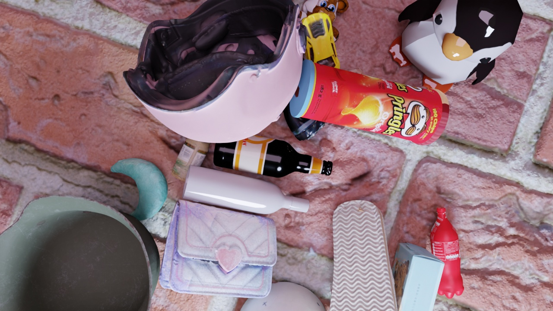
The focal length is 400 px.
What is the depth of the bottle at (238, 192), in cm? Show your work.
Endpoints: (184, 181), (309, 206)
Physical span ≈ 19.7 cm
Span in the image = √((309 - 184)² + (206 - 181)²) = 127 px
Depth = focal length × physical span / span in the image = 400 × 19.7 / 127 = 62.0 cm
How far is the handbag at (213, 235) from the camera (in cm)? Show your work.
Endpoints: (166, 242), (275, 263)
Physical span ≈ 16.4 cm
Span in the image = √((275 - 166)² + (263 - 242)²) = 111 px
Depth = focal length × physical span / span in the image = 400 × 16.4 / 111 = 59.1 cm
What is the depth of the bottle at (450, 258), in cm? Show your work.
Endpoints: (440, 207), (450, 298)
Physical span ≈ 14.5 cm
Span in the image = √((450 - 440)² + (298 - 207)²) = 92 px
Depth = focal length × physical span / span in the image = 400 × 14.5 / 92 = 63.0 cm
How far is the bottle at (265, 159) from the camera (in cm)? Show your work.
Endpoints: (214, 148), (332, 167)
Physical span ≈ 18.7 cm
Span in the image = √((332 - 214)² + (167 - 148)²) = 120 px
Depth = focal length × physical span / span in the image = 400 × 18.7 / 120 = 62.3 cm
